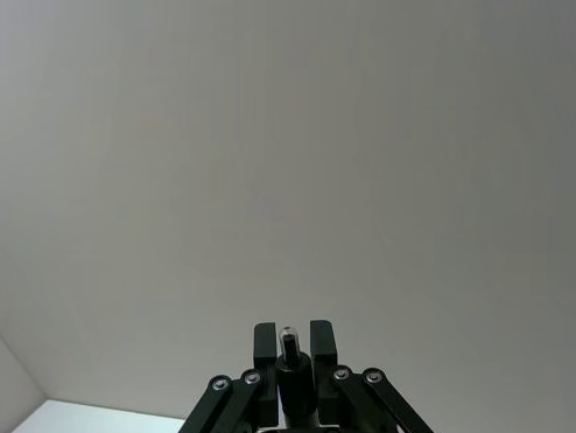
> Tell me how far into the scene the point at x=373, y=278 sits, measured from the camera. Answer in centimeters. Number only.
33
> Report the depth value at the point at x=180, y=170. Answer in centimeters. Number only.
37
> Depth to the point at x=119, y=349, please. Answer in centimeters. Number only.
59
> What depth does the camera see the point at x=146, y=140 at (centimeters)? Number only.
37
